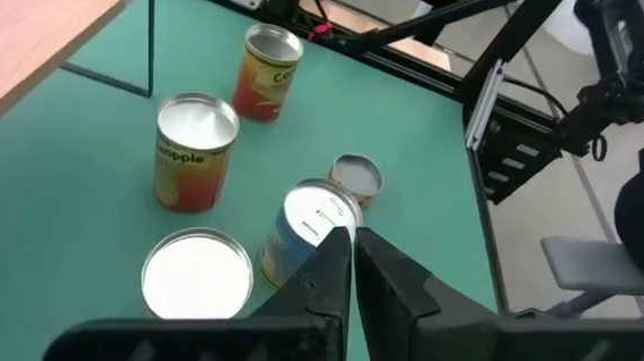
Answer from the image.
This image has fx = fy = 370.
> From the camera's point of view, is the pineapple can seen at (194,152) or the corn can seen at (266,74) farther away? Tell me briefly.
Probably the corn can.
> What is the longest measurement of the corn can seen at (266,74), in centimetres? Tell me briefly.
Around 11.4 cm long.
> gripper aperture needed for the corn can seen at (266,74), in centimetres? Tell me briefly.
It's about 5.9 cm across.
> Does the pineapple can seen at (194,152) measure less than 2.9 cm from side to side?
No
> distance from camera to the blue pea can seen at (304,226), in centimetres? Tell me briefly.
The blue pea can seen at (304,226) sits about 28.4 cm away.
